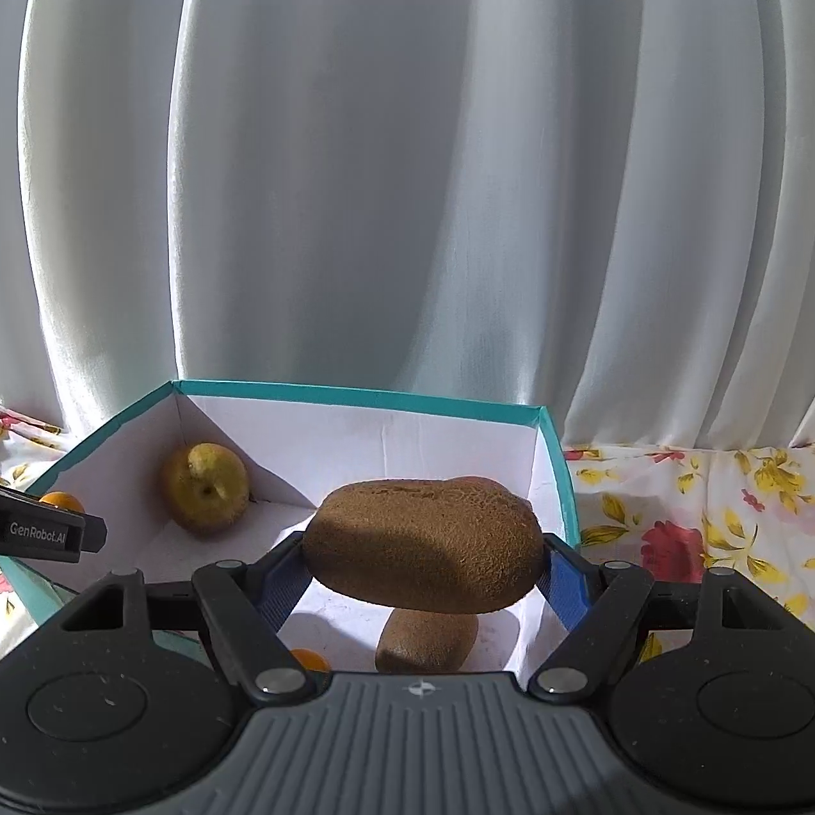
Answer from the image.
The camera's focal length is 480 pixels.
Check whether the large brown kiwi at pixel (x=459, y=545) measures more than 0.07 meters from side to side.
no
From the camera, how far is the large brown kiwi at pixel (x=459, y=545)? I need it in m. Roughly is fine.
0.11
Please tell me the depth of the box as seen from the camera. I need it in m. Roughly is fine.
0.34
How long do you think the large brown kiwi at pixel (x=459, y=545) is? I need it in m. Roughly is fine.
0.06
